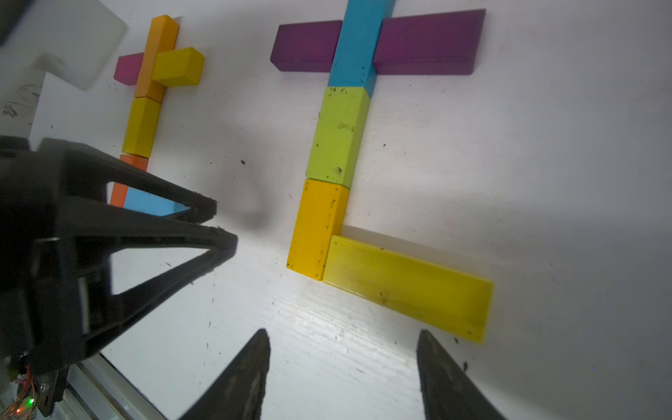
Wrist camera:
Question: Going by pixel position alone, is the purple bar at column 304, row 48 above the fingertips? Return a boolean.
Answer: true

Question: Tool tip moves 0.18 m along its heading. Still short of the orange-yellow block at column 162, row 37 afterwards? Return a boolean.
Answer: true

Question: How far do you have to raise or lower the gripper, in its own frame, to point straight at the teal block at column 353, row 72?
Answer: 0.094 m up

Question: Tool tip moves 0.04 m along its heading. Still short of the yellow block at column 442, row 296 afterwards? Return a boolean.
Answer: false

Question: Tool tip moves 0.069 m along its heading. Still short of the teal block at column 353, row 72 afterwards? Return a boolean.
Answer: true

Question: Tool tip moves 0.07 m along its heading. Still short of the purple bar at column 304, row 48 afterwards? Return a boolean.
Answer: true

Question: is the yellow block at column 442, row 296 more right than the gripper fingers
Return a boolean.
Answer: true

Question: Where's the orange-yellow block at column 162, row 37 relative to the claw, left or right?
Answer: left

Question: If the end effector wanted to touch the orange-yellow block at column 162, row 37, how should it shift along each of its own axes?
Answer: 0.200 m to the left, 0.131 m up, 0.252 m forward

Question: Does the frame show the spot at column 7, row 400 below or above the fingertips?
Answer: below

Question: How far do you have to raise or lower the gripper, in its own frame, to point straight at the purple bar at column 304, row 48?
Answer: 0.109 m up

